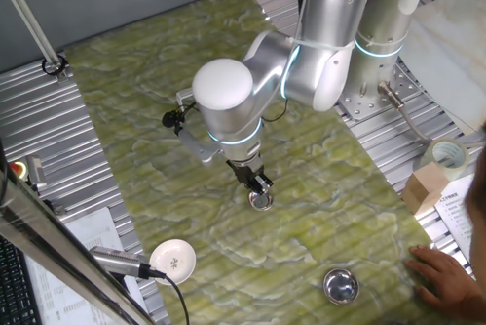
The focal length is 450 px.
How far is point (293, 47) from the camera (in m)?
0.74
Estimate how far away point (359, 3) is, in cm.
66.9
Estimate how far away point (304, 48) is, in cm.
71.1
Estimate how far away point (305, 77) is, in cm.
72.3
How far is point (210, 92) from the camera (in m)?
0.66
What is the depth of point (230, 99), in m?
0.67
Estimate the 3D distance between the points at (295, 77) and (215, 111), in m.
0.14
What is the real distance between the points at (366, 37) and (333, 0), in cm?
45.7
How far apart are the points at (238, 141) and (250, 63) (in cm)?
14.5
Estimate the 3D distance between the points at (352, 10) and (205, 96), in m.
0.25
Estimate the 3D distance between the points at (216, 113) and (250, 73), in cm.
8.2
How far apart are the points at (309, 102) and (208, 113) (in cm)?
16.7
